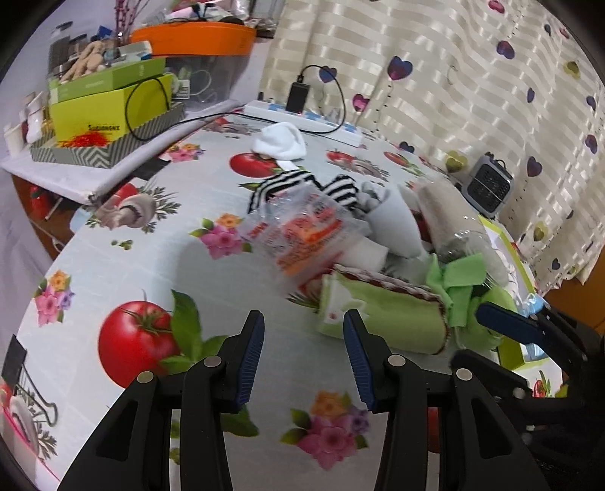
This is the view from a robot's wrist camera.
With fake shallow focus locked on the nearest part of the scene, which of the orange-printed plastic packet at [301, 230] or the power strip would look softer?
the power strip

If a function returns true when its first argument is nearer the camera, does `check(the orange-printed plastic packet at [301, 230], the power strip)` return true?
yes

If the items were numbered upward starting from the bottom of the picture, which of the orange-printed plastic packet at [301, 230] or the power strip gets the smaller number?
the orange-printed plastic packet

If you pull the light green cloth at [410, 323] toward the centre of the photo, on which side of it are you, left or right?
left

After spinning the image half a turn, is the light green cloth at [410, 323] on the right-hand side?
no

